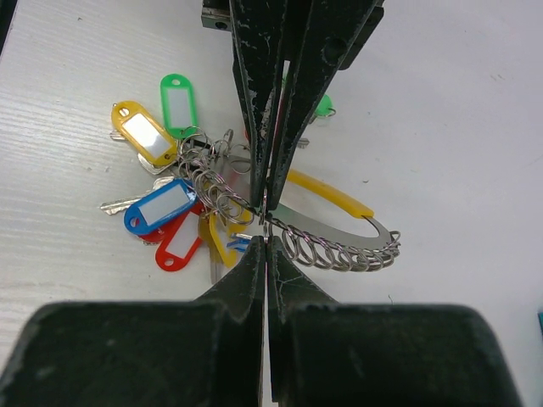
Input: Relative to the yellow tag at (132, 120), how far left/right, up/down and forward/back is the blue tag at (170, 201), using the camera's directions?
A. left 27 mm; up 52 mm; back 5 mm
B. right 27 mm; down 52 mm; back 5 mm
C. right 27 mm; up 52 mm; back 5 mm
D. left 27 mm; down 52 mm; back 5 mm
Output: B.
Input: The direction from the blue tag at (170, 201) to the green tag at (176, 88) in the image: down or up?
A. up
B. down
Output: A.
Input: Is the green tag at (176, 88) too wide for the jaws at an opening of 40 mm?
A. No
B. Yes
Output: A.
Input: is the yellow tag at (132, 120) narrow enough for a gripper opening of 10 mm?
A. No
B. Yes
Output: A.
